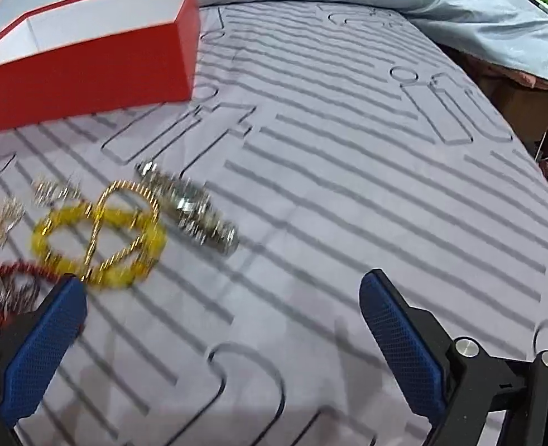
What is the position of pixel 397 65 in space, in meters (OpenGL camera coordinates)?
(0.118, 0.139, -0.280)

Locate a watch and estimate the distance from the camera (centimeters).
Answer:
(191, 210), 18.4 centimeters

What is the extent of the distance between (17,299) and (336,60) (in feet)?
1.00

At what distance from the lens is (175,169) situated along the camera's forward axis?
0.676 feet

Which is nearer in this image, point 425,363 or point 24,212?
point 425,363

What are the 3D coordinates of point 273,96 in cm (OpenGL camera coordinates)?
(0.1, 9.5, -25.1)

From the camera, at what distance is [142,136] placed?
0.738ft

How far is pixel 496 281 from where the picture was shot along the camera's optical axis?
157 mm

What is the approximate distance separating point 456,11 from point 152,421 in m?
0.56

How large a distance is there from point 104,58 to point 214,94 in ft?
0.30

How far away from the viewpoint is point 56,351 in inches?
3.24

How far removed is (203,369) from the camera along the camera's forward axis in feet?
0.45

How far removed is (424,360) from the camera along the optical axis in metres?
0.07

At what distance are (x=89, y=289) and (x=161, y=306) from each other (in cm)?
4.1

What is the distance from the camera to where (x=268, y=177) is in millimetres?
201

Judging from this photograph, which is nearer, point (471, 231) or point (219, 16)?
point (471, 231)

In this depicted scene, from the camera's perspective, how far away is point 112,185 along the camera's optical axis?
7.76 inches

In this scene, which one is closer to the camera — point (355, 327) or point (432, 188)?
point (355, 327)
